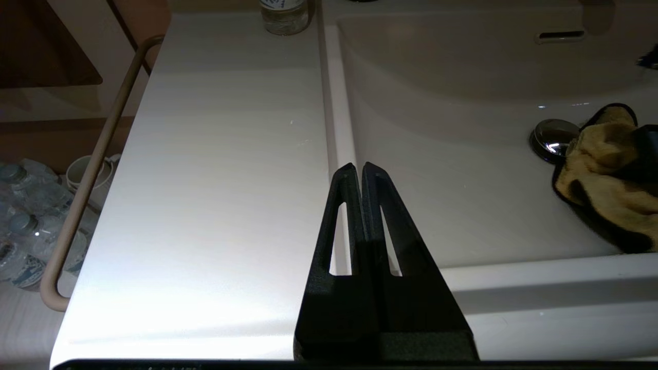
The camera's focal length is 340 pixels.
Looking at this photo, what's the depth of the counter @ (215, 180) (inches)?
approx. 13.0 in
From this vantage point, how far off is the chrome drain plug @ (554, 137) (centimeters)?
approx. 42.3 cm
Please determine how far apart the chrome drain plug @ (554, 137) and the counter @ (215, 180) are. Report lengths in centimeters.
approx. 41.7 cm
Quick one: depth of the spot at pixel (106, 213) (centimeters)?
approx. 30.6 cm
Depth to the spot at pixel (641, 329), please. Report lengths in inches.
approx. 9.9 in
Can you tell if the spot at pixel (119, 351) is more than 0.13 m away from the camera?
yes
